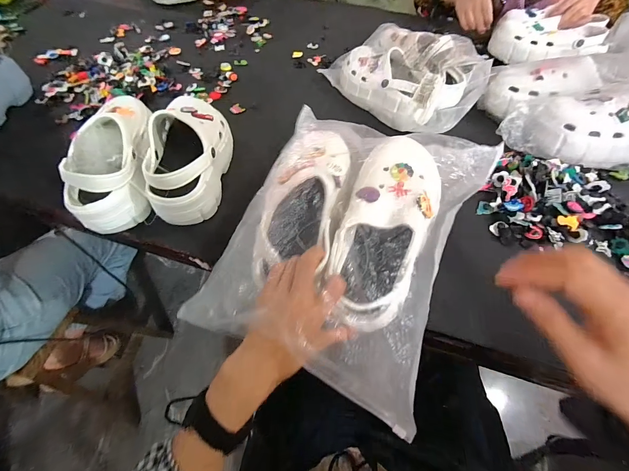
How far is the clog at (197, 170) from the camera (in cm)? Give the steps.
Edge pixels: (187, 95), (187, 225)
True size ≈ 20.7 cm
Size in pixels = 225 − 95 = 130 px
Focal length ≈ 300 px
Depth = focal length × true size / size in pixels = 300 × 20.7 / 130 = 47.8 cm
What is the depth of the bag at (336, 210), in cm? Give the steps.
Edge pixels: (500, 143), (358, 404)
True size ≈ 36.2 cm
Size in pixels = √((500 − 358)² + (404 − 143)²) = 297 px
Depth = focal length × true size / size in pixels = 300 × 36.2 / 297 = 36.6 cm
